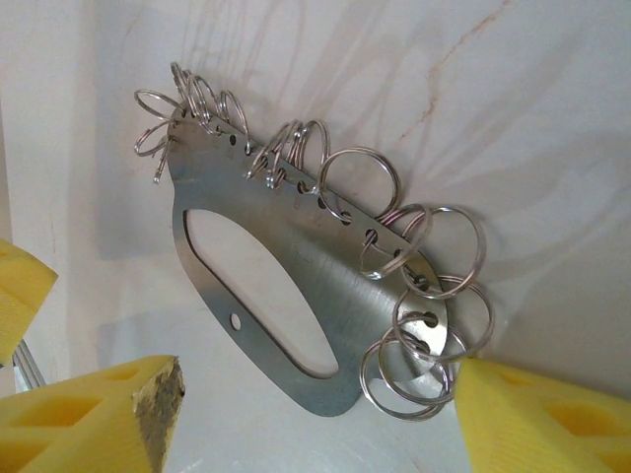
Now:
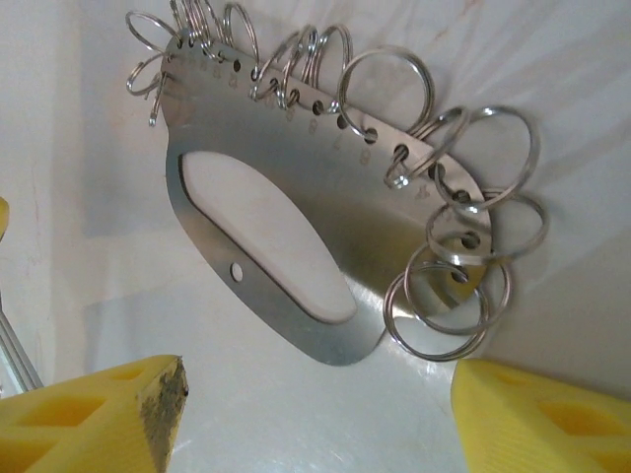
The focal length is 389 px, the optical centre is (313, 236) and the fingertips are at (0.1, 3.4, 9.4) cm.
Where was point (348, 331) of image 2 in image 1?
[332, 387]
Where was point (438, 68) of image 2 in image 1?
[402, 163]
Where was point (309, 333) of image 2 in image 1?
[299, 384]
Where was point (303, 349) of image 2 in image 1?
[294, 398]
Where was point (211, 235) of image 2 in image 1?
[213, 285]
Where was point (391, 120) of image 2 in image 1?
[364, 206]
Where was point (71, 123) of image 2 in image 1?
[86, 169]
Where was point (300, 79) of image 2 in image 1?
[286, 159]
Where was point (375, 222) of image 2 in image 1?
[352, 294]
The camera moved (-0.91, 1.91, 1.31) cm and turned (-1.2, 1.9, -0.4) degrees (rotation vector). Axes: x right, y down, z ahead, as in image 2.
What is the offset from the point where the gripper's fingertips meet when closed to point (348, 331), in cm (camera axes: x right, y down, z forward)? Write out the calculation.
Same point in image 1: (332, 387)
Lens distortion: small
Without the rotation = (332, 387) rotated by (1.2, -1.9, 0.4) degrees = (318, 378)
Shift in y = 378 − 331 = 47 px
Pixels from centre = 378 − 236 = 142 px
Depth = (focal length × move down − pixels from centre × move ahead) / shift = (389 × 1.91 − 142 × 1.31) / 47 = (742.99 − 186.02) / 47 = 556.97 / 47 = 11.9 cm
Right of the camera = (x − centre x) × depth / focal length = (348 − 313) × 11.9 / 389 = 1.1 cm
Down from the camera = (y − centre y) × depth / focal length = (331 − 236) × 11.9 / 389 = 2.9 cm
From the fingertips = (right, down, depth) − fingertips = (1.1, 2.9, 11.9) − (0.1, 3.4, 9.4) = (1.0, -0.5, 2.5) cm
Would the fingertips close on that exact spot? no
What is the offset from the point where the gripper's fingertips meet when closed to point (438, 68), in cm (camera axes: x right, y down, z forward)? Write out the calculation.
Same point in image 1: (402, 163)
Lens distortion: small
Without the rotation = (402, 163) rotated by (1.2, -1.9, 0.4) degrees = (389, 156)
Shift in y = 156 − 68 = 88 px
Pixels from centre = 156 − 236 = -80 px
Depth = (focal length × move down − pixels from centre × move ahead) / shift = (389 × 1.91 − (-80) × 1.31) / 88 = (742.99 − (-104.8)) / 88 = 847.79 / 88 = 9.6 cm
Right of the camera = (x − centre x) × depth / focal length = (438 − 313) × 9.6 / 389 = 3.1 cm
Down from the camera = (y − centre y) × depth / focal length = (68 − 236) × 9.6 / 389 = -4.1 cm
From the fingertips = (right, down, depth) − fingertips = (3.1, -4.1, 9.6) − (0.1, 3.4, 9.4) = (3.0, -7.5, 0.2) cm
Would the fingertips close on that exact spot? no
